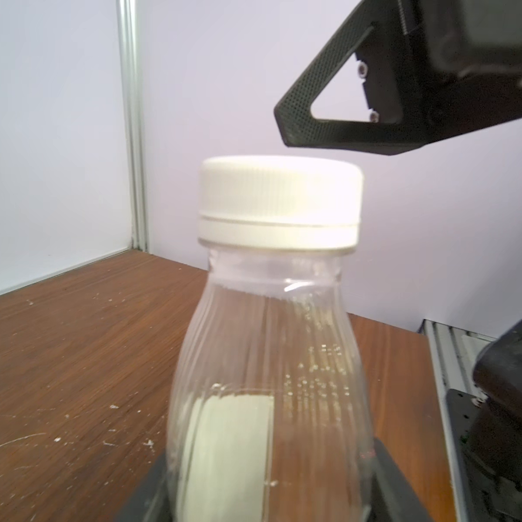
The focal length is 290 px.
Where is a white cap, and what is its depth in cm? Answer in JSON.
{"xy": [273, 202], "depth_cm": 5.8}
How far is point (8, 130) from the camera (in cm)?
48.7
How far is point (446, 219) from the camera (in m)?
0.51
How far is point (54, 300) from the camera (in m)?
0.51
